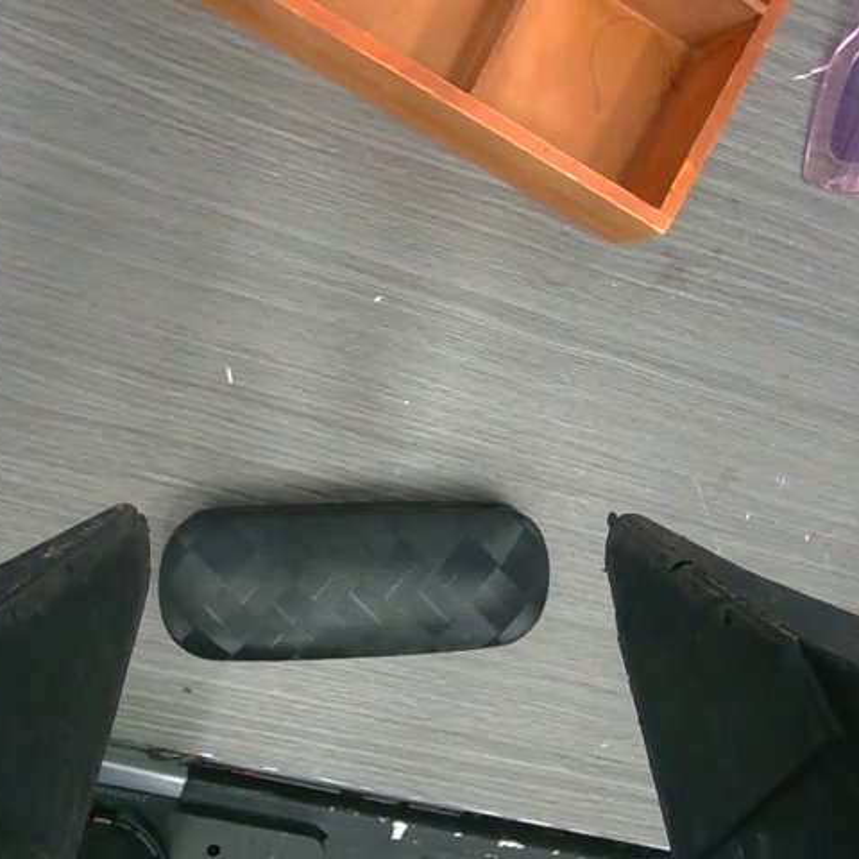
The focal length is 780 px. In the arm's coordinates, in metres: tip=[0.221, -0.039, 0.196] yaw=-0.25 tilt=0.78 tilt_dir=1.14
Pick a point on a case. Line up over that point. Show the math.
Case: at (353, 580)
Where the gripper would land: (307, 430)
Error right in the image ≈ 0.014 m
Error up in the image ≈ -0.056 m
Image right, in the arm's axes = (cos(yaw), sin(yaw)) = (cos(-0.25), sin(-0.25)) = (0.969, -0.247)
Image up, in the arm's axes = (-sin(yaw), cos(yaw)) = (0.247, 0.969)
Move = error right · image right + error up · image up = 0.014 · (0.969, -0.247) + (-0.056) · (0.247, 0.969) = (0.000, -0.058) m
New position = tip + move = (0.221, -0.039) + (0.000, -0.058) = (0.221, -0.097) m
Distance to move = √(0.000² + (-0.058)²) = 0.058 m
Already lined up (within 0.02 m)? 0.058 ≥ 0.02, so no
